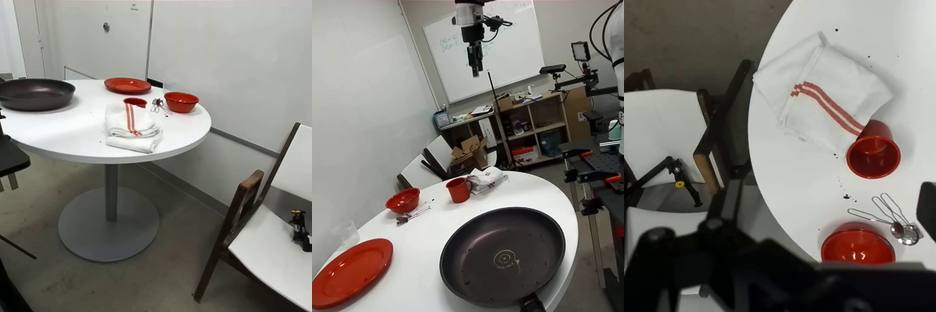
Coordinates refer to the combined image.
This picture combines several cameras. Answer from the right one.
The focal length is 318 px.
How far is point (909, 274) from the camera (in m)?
0.09
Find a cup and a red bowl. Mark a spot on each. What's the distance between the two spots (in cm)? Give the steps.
Cup: at (874, 160), depth ≈ 63.3 cm
Red bowl: at (858, 244), depth ≈ 78.4 cm
Gap across the image ≈ 21.0 cm
Depth gap = 78.4 - 63.3 = 15.1 cm
Distance = sqrt(gap across the image^2 + depth gap^2) = sqrt(21.0^2 + 15.1^2) = 25.9 cm
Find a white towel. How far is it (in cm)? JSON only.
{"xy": [826, 90], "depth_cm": 56.5}
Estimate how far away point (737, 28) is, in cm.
134.6
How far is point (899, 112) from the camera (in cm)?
59.9
